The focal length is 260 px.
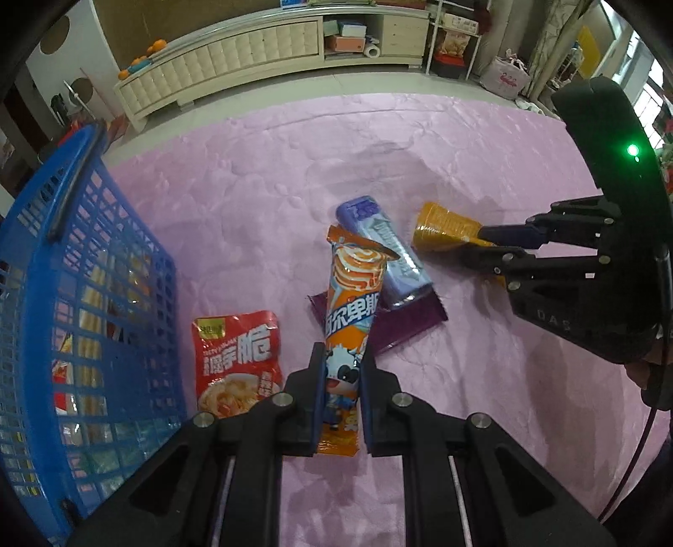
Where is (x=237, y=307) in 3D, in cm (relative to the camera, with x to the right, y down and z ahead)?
(-6.8, 1.7, 16.0)

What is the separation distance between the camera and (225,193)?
0.648ft

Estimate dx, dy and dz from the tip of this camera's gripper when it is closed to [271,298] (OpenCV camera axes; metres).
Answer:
(-0.044, -0.024, 0.031)

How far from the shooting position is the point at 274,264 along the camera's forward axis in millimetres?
171

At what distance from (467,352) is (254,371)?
134 millimetres

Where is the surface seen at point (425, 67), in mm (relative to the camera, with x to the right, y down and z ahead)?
(496, -1248, 1050)

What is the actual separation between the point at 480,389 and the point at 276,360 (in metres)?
0.130

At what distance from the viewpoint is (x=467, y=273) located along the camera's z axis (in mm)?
171

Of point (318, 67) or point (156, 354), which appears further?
point (318, 67)

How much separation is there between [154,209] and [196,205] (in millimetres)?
54

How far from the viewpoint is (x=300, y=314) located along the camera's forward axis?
6.22 inches

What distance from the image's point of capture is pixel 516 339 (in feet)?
0.490

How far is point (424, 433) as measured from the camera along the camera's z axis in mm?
60

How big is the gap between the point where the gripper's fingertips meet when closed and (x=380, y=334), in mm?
31

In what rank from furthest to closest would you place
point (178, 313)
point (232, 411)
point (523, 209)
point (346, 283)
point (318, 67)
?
point (318, 67) > point (523, 209) > point (178, 313) > point (232, 411) > point (346, 283)

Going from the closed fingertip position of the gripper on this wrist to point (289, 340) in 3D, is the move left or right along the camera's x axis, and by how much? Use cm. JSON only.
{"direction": "left", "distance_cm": 3.1}

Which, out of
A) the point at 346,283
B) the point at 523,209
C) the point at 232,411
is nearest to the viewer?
the point at 346,283

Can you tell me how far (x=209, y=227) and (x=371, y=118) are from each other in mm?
197

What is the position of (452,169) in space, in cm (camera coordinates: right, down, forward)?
(10.4, -10.4, 20.6)

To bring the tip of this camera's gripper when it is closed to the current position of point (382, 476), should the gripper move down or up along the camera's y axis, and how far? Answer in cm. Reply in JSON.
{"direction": "down", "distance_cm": 8.0}

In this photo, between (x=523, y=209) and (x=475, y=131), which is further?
(x=475, y=131)

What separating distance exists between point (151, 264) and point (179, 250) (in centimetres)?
4.7

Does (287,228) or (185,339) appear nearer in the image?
(185,339)

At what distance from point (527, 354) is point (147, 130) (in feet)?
5.625

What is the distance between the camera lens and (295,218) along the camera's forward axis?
0.609ft

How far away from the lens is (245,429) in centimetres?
6.1

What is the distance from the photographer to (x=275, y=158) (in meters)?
0.211
